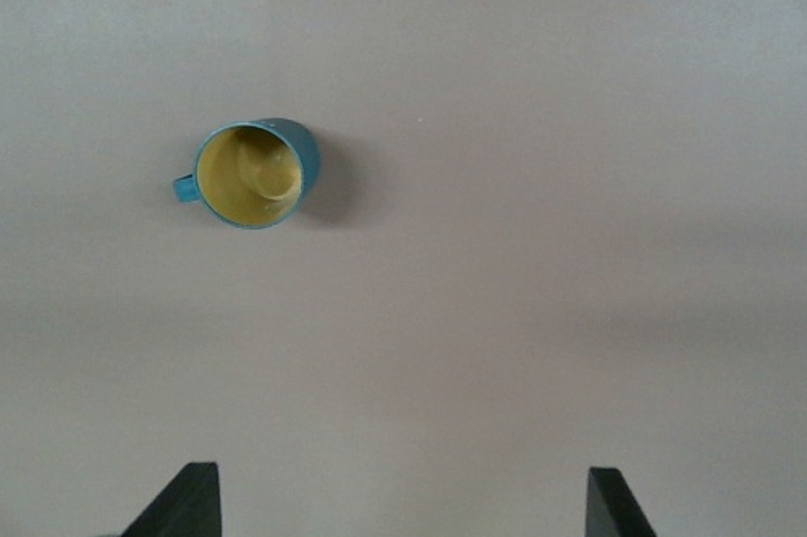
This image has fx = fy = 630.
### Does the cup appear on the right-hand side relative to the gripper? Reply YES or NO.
NO.

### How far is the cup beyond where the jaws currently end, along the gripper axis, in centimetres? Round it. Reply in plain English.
Roughly 41 cm ahead of the tips.

